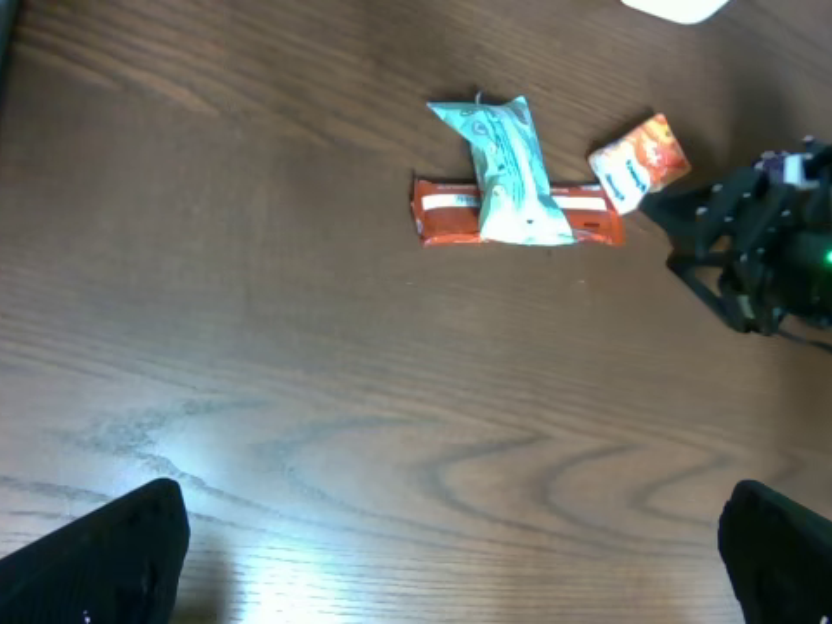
whats the distance to the orange snack packet seen at column 442, row 201 from the gripper fingers
Use a full sentence.
Answer: Right now, the orange snack packet seen at column 442, row 201 is 32.7cm from the gripper tips.
The pale green packet seen at column 524, row 219 — how far ahead of the fingertips along the approach axis? Use a full sentence.
Answer: In the gripper's forward direction, the gap from the tips to the pale green packet seen at column 524, row 219 measures 29.7cm.
